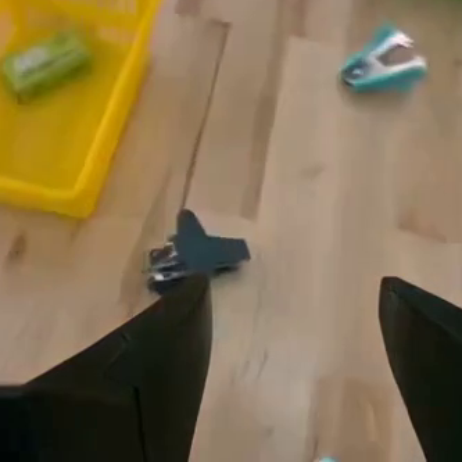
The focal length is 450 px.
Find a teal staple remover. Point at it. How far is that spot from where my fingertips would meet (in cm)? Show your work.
Where the fingertips would meet: pixel (298, 295), depth ≈ 11.0 cm
Teal staple remover: pixel (386, 67), depth ≈ 32.3 cm
Forward = object depth - fingertip depth = 32.3 - 11.0 = 21.3 cm
Right of the fingertips ≈ 8.4 cm
Down from the fingertips ≈ -12.7 cm
Total distance = √(forward² + right² + down²) = √(21.3² + 8.4² + (-12.7)²) = 26.2 cm
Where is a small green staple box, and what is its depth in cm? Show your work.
Position in the image: (40, 67)
Opposite edges: (7, 84), (85, 45)
Size in the image = √((85 - 7)² + (84 - 45)²) = 87 px
Real size ≈ 5.6 cm
Distance = focal length × real size / size in the image = 450 × 5.6 / 87 = 29.0 cm
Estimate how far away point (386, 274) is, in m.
0.276
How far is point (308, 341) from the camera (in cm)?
25.3
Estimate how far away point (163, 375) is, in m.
0.069
